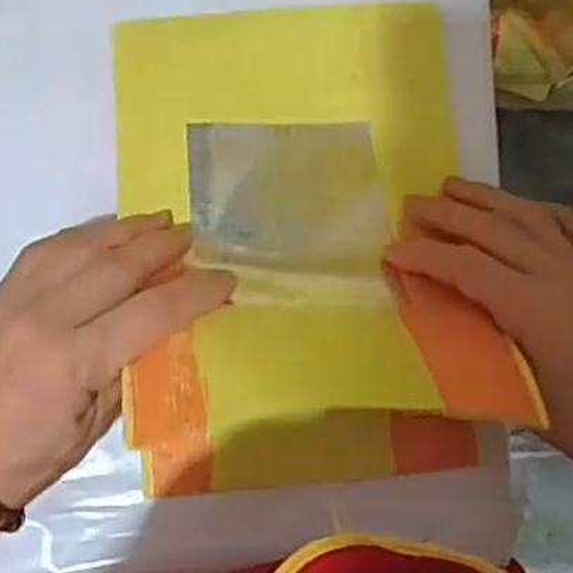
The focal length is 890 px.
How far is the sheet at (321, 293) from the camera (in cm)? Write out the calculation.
Edge pixels: (327, 4), (327, 482)
Physical span ≈ 20.0 cm
Span in pixels = 482 − 4 = 478 px
Depth = focal length × physical span / span in pixels = 890 × 20.0 / 478 = 37.2 cm
